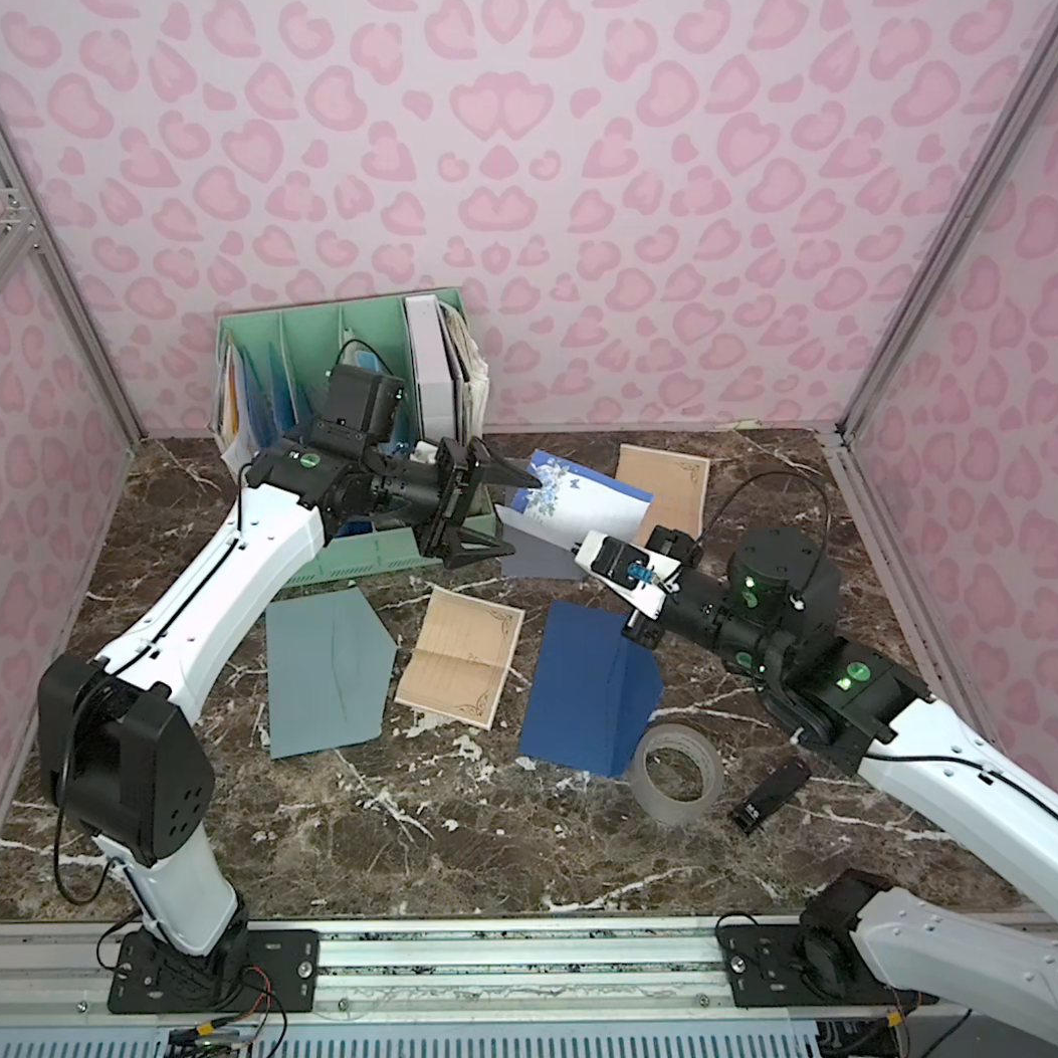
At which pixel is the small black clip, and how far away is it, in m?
(771, 799), 0.830 m
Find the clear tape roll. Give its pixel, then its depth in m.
(674, 774), 0.879 m
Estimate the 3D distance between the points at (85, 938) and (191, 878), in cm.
32.1
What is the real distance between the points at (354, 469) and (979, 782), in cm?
47.6
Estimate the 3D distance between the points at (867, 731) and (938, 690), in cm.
57.9
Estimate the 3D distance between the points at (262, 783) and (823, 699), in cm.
62.7
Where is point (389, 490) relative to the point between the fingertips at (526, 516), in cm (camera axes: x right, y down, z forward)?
-13.0, -2.5, -6.0
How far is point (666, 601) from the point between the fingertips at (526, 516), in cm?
16.9
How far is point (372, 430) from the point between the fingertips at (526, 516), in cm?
18.4
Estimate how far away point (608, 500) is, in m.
0.743
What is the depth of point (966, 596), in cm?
102.0
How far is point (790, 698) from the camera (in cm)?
54.3
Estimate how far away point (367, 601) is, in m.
1.020
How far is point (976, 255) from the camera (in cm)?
98.3
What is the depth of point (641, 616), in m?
0.624
